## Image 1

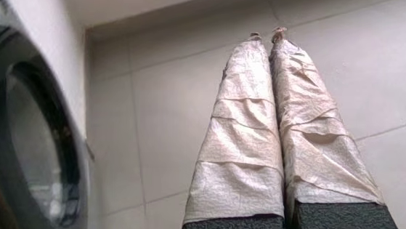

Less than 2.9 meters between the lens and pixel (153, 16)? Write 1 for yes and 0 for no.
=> 1
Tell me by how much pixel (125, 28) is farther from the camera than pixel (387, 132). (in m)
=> Close to 0.52 meters.
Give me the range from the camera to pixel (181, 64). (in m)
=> Estimated at 1.86 meters.
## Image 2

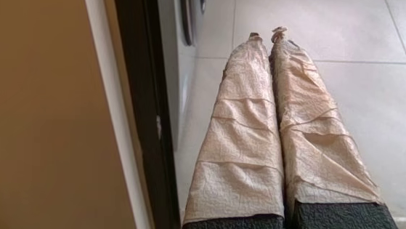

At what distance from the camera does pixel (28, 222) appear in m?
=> Its depth is about 0.82 meters.
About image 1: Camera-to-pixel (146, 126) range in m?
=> I'd estimate 1.69 meters.
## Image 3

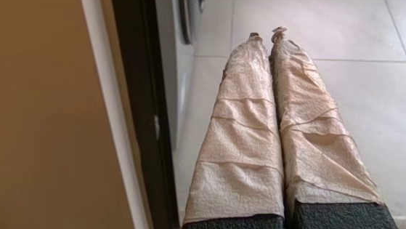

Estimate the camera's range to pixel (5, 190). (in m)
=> Close to 0.76 meters.
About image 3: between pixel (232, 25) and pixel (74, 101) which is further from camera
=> The more distant is pixel (232, 25).
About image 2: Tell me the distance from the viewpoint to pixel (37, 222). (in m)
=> I'd say 0.81 meters.
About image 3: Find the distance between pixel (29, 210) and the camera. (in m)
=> About 0.79 meters from the camera.
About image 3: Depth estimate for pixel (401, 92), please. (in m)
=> Depth: 1.50 meters.
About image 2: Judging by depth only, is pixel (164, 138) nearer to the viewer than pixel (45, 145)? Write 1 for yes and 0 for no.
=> 0
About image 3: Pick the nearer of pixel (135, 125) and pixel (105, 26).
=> Should be pixel (105, 26).
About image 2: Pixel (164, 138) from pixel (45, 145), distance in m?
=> 0.20 meters or so.
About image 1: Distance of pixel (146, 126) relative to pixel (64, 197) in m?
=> 0.63 meters
